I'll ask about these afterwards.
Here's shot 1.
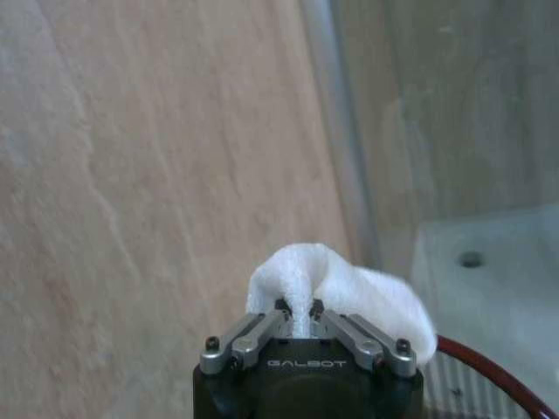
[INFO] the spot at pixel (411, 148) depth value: 40 cm
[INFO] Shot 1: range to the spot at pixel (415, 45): 36 cm
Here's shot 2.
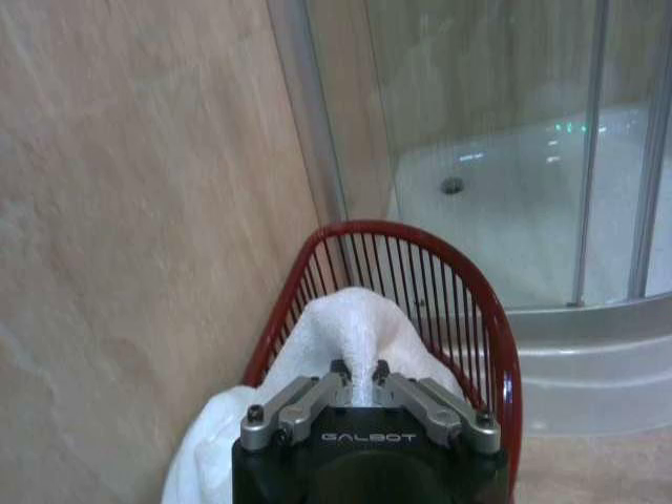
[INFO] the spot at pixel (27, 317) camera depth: 16 cm
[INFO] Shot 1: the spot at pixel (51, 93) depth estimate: 12 cm
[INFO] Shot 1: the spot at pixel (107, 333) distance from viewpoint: 13 cm
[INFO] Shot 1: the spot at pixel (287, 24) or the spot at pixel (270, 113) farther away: the spot at pixel (287, 24)
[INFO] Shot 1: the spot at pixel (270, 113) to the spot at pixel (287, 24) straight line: 10 cm
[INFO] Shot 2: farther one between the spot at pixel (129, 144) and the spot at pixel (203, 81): the spot at pixel (203, 81)
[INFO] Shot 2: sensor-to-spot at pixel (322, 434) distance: 12 cm
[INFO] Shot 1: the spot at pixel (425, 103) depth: 38 cm
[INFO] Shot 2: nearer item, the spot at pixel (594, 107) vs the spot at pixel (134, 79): the spot at pixel (134, 79)
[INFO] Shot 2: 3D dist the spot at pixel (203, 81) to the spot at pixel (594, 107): 41 cm
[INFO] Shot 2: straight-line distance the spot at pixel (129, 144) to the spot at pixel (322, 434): 19 cm
